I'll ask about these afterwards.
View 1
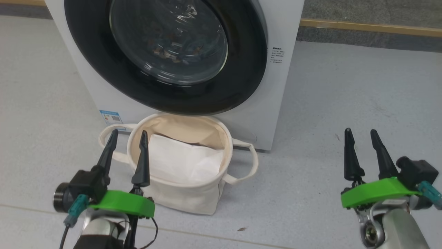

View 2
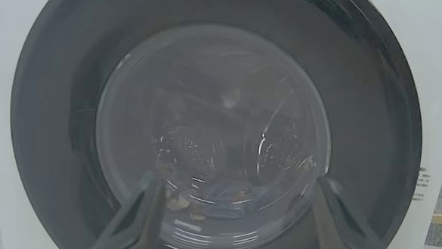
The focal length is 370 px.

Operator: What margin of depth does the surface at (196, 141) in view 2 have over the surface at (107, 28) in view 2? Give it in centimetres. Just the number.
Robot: 7.5
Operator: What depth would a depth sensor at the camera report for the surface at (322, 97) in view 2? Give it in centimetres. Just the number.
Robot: 41.2
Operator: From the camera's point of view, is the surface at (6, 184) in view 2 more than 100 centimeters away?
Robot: Nope
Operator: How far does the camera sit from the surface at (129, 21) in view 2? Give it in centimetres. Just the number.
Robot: 41.5
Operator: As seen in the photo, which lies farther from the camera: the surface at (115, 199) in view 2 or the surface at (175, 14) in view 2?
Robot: surface at (115, 199) in view 2
